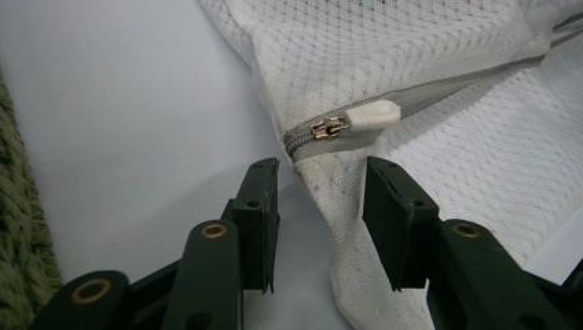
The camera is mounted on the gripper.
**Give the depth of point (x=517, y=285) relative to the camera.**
~5.1 centimeters

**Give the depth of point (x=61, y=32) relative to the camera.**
~14.7 centimeters

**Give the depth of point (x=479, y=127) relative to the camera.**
~15.8 centimeters

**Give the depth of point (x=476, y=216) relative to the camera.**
~12.3 centimeters

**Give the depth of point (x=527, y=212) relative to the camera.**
~13.7 centimeters

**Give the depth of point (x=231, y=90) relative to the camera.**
~14.6 centimeters

